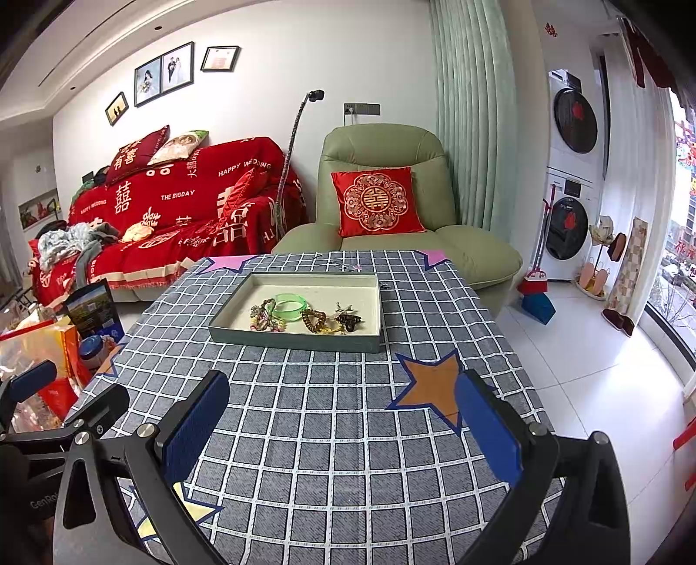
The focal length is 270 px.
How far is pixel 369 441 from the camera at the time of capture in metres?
0.277

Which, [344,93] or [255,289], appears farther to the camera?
[344,93]

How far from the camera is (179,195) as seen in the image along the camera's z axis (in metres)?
1.573

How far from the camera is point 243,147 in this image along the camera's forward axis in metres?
1.511

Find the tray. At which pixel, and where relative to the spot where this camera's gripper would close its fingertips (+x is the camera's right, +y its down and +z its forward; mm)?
[300,341], offset (-63, 33, 277)

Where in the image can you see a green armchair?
(433,195)

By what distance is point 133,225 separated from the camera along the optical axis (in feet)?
4.935

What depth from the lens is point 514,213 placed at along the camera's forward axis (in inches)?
41.38

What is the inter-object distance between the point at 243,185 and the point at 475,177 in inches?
47.21

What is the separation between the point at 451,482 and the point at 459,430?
73mm

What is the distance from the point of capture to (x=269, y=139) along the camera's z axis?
1558 mm

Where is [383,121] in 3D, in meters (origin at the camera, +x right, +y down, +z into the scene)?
(0.302, -1.260, 1.601)

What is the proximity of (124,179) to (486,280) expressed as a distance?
2580mm

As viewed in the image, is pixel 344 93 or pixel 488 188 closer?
pixel 488 188

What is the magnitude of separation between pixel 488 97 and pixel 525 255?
87.4 cm

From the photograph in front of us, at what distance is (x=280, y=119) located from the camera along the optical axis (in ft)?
5.234

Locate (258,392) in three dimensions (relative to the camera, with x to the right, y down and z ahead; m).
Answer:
(-0.115, 0.132, 0.343)

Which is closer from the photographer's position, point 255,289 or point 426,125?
point 255,289

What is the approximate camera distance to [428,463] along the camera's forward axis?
24.3 cm

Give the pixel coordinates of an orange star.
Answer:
[431, 387]
